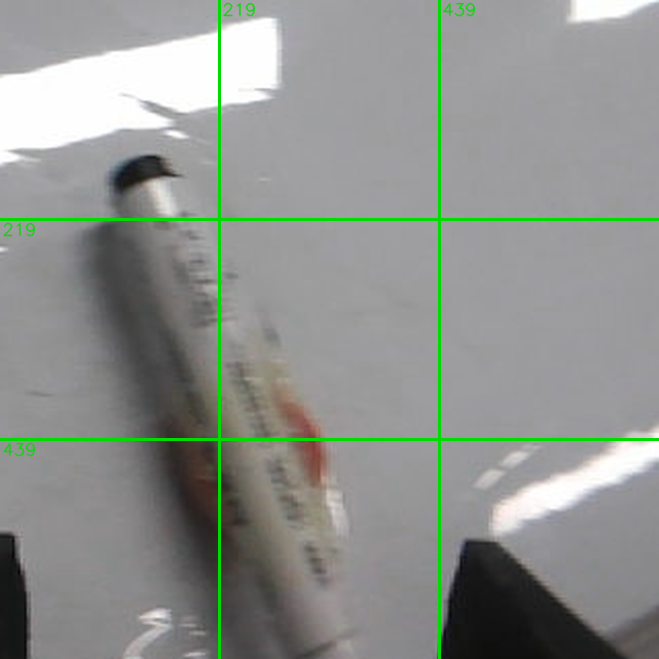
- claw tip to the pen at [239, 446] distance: 88 millimeters.
